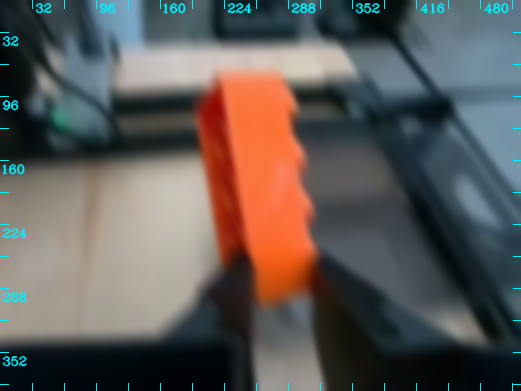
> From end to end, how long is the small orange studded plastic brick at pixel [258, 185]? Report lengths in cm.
6.4
